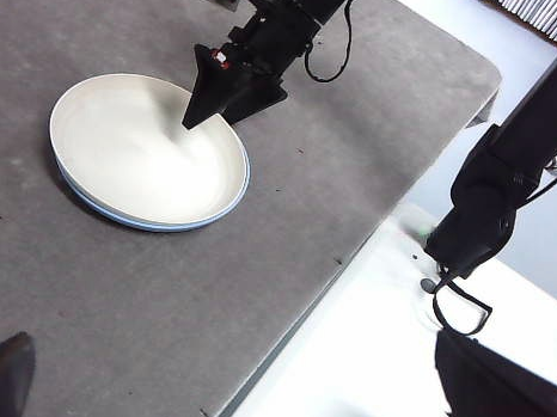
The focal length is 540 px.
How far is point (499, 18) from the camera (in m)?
3.094
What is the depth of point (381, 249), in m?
0.593
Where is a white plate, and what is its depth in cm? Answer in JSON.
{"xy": [150, 172], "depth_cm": 55.9}
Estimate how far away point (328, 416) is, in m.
0.454
